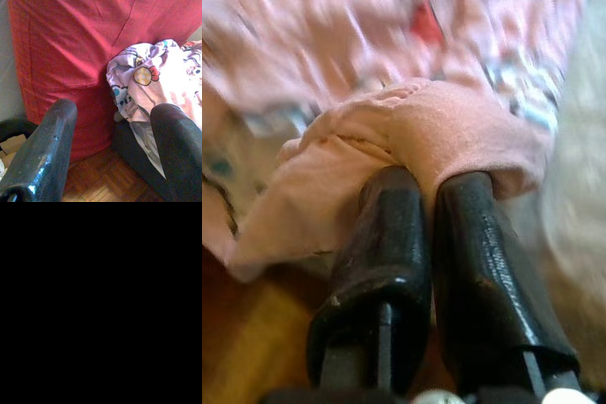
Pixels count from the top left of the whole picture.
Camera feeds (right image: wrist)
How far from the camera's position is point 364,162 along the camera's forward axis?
10.9 centimetres

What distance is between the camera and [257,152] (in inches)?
14.95

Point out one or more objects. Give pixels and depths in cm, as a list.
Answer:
- pink blanket (435,135): 8.6 cm

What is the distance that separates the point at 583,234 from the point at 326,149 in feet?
1.22

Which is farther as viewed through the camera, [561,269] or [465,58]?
[465,58]

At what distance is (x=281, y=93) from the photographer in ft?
1.30

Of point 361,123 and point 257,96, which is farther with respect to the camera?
point 257,96

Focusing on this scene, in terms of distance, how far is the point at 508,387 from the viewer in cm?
5.9

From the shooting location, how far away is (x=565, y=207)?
16.02 inches

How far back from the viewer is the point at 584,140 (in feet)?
1.51

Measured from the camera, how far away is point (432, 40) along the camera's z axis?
18.72 inches

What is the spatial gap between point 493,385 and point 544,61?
1.778ft

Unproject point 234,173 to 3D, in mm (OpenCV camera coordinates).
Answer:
(-191, -32, 378)

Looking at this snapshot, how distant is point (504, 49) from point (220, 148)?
1.358 ft

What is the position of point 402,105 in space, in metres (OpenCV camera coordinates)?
(0.000, -0.029, 0.101)

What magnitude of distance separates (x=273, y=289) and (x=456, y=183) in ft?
3.00

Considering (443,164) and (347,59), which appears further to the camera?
(347,59)

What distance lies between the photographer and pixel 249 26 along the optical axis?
412 mm
